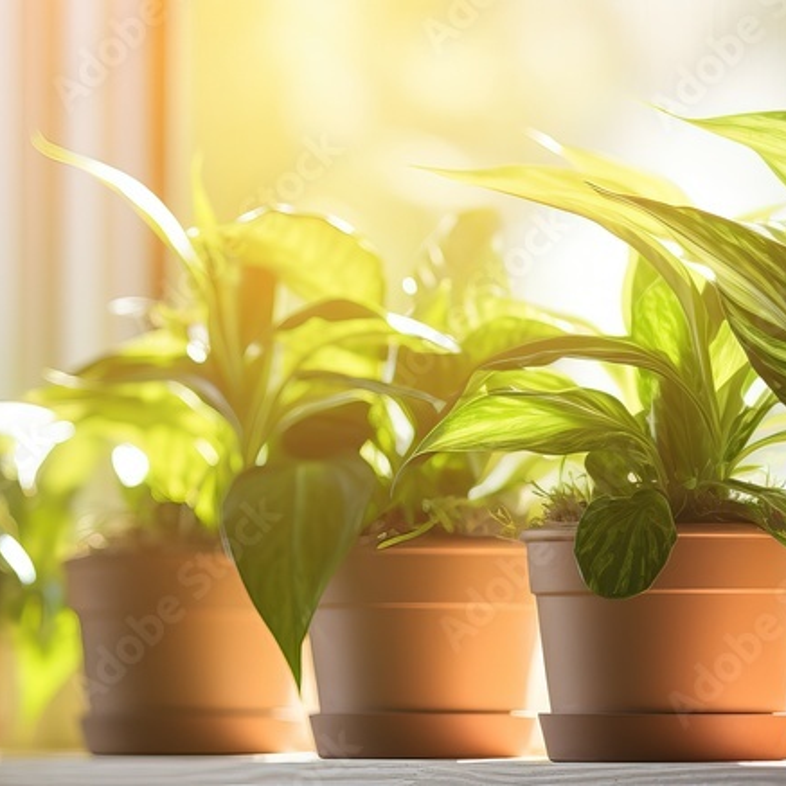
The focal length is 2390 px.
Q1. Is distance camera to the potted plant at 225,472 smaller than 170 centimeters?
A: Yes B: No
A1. A: Yes

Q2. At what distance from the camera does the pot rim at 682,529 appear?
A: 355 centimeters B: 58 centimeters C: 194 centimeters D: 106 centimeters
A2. D: 106 centimeters

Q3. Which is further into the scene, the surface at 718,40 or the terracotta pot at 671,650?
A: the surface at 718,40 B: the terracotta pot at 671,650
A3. A: the surface at 718,40

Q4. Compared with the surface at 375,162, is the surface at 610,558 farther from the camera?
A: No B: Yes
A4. A: No

